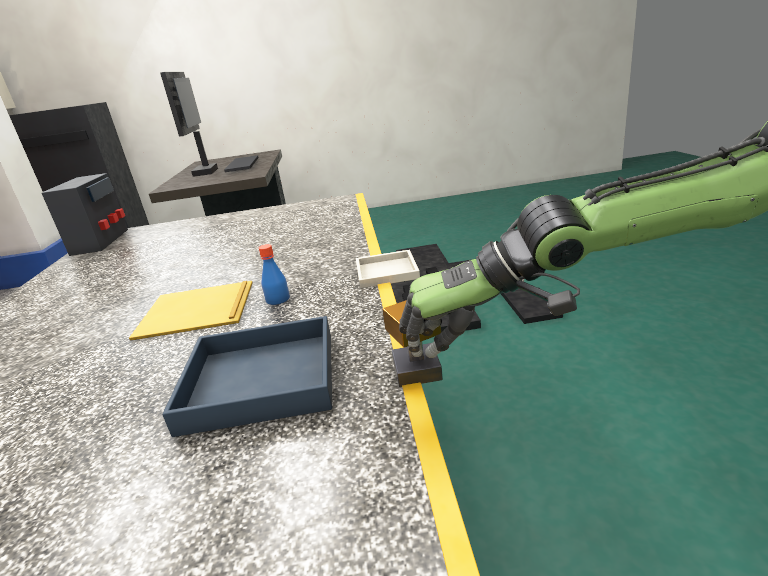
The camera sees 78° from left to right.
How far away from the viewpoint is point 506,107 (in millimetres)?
4532

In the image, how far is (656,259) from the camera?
2937 millimetres

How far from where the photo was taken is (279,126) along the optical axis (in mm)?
4374

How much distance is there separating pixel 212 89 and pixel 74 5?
117.6cm

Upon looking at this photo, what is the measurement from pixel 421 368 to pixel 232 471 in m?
0.302

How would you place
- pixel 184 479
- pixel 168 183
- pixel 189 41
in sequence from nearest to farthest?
pixel 184 479 → pixel 168 183 → pixel 189 41

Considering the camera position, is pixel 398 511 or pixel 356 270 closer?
pixel 398 511

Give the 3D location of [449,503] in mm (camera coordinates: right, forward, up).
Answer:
(74, 530, -243)

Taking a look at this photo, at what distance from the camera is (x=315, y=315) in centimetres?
98.9

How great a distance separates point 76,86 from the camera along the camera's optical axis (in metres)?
4.057

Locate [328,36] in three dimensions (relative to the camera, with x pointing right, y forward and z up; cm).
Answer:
(-48.5, 411.3, 219.7)

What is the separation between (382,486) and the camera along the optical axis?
22.36 inches

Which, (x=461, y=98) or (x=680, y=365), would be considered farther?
(x=461, y=98)

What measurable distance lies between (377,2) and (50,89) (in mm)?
2907

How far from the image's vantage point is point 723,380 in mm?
1888

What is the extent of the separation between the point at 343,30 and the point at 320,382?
4.123 m

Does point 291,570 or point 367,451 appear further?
point 367,451

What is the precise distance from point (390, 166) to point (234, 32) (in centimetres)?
177.5

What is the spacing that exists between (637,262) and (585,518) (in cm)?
198.8

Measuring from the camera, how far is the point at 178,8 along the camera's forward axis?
3.906 m

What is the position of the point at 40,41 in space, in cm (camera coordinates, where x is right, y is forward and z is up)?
(-284.0, 389.4, 203.8)

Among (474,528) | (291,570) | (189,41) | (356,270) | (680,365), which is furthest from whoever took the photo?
(189,41)

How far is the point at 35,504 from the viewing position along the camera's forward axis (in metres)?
0.611
